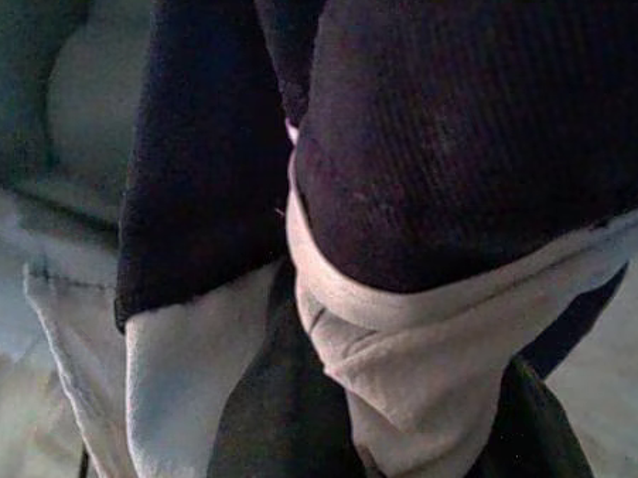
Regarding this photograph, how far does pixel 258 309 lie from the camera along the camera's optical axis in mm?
96

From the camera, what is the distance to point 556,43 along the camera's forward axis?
1.97 inches

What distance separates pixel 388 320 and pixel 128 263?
0.051m

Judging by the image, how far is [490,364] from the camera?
0.184 ft

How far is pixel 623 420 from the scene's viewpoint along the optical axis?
66.5 centimetres

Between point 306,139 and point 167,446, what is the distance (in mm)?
52

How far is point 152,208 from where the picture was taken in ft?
0.295

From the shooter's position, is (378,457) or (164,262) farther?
(164,262)

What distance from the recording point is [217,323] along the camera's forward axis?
0.305 feet

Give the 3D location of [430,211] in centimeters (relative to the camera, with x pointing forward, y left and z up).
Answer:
(5.1, -1.0, 0.2)

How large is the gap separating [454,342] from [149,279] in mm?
54

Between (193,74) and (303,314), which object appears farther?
(193,74)

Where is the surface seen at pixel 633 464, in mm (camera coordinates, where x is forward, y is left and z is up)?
(646, -365, -263)

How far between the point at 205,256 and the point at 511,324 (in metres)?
0.055

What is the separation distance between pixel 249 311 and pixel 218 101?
34 mm

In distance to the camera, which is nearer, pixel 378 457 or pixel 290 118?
pixel 378 457

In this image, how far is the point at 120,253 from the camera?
0.091 meters

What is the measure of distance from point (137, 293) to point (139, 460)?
25mm

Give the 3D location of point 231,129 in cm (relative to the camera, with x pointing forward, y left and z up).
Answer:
(9.1, 1.4, 1.7)

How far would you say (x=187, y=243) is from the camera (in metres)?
0.094

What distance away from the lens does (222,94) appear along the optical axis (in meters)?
0.089
